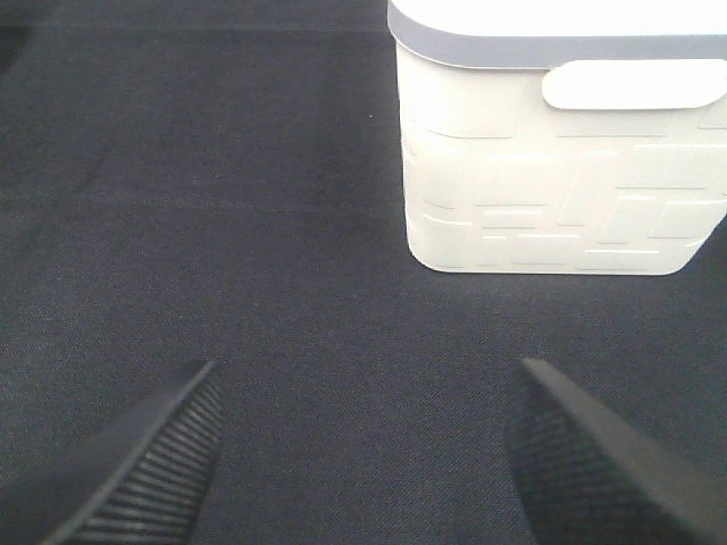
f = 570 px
From this vantage point, how far off is the bare black desk seen at 284,227?
18.5 inches
Tell which is farther away: the white bin seen at 545,172 or pixel 341,137.
pixel 341,137
How much farther off is pixel 665,189 than pixel 124,457?
10.5 inches
